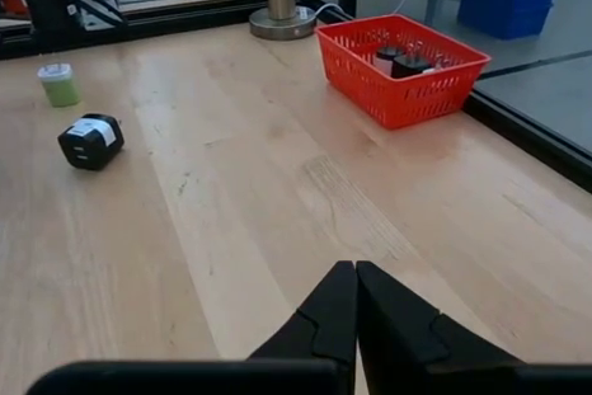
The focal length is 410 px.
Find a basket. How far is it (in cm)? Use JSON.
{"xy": [403, 102], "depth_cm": 36.4}
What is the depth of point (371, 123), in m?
0.399
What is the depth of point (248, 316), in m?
0.236
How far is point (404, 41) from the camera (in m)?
0.459
